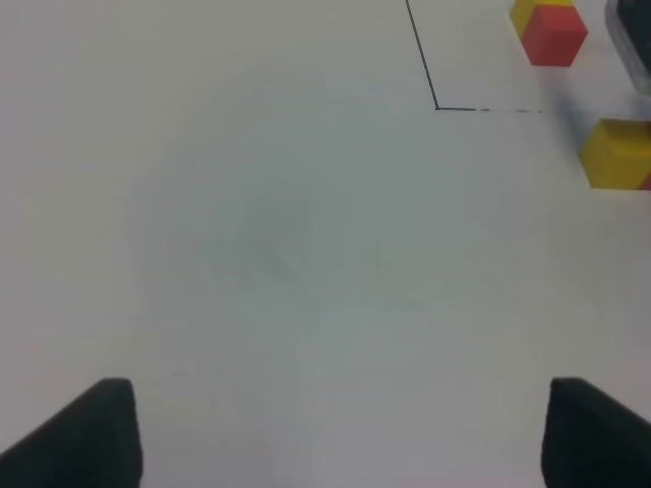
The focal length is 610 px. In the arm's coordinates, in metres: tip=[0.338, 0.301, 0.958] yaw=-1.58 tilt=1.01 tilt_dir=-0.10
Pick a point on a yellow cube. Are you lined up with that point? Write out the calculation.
Yellow cube: at (616, 151)
Where the gripper would land if lowered straight down: below the image
Gap right in the image: about 0.249 m
Gap up in the image: about 0.283 m
Image right, in the arm's axes = (cos(yaw), sin(yaw)) = (cos(-1.58), sin(-1.58)) = (-0.009, -1.000)
Image up, in the arm's axes = (-sin(yaw), cos(yaw)) = (1.000, -0.009)
Move = gap right * image right + gap up * image up = 0.249 * (-0.009, -1.000) + 0.283 * (1.000, -0.009) = (0.281, -0.252) m
Goal = tip + move = (0.338, 0.301) + (0.281, -0.252) = (0.619, 0.049) m
Length of the move = sqrt(0.281^2 + (-0.252)^2) = 0.377 m
Lined up (within 0.02 m)? 0.377 >= 0.02, so no
